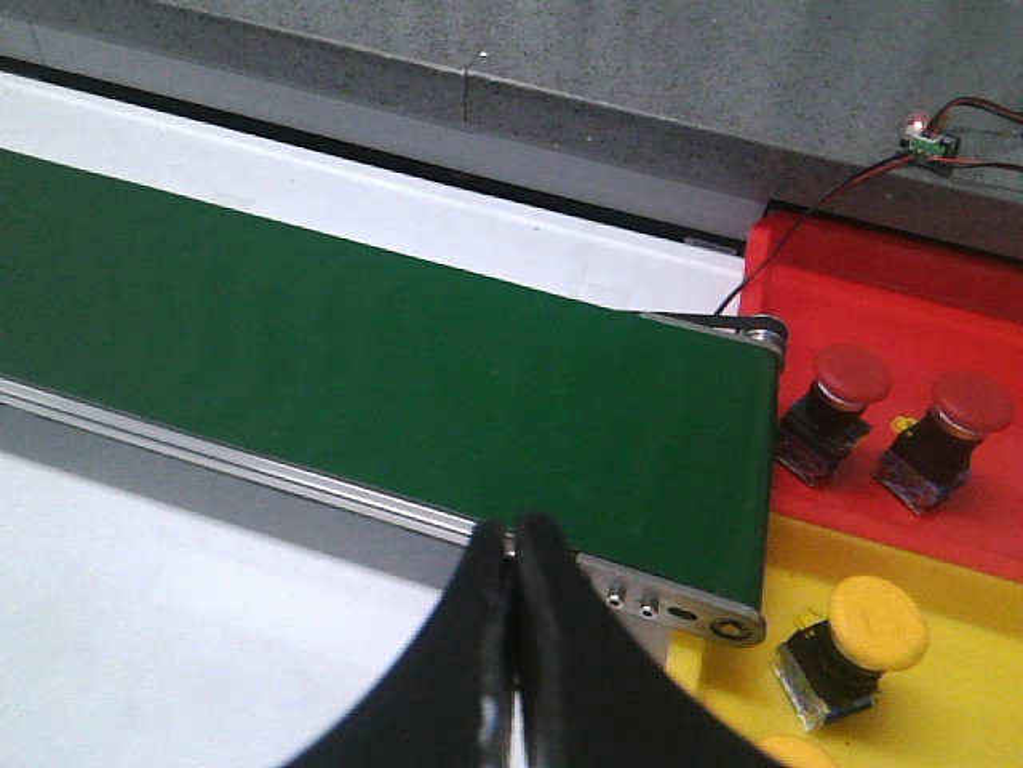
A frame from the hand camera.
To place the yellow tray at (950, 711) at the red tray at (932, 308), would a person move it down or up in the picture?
up
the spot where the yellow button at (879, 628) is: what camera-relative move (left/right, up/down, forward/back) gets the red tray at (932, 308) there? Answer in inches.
5.9 left, then 5.5 down, then 9.5 back
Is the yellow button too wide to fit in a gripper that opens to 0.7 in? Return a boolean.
true
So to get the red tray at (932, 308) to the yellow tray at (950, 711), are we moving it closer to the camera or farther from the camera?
closer
